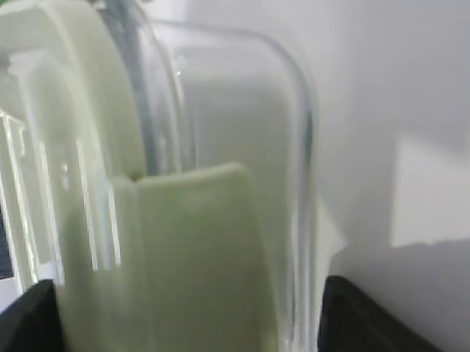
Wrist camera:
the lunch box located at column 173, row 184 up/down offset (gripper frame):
Up by 43 millimetres.
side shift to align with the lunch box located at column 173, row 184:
Left by 3 millimetres.
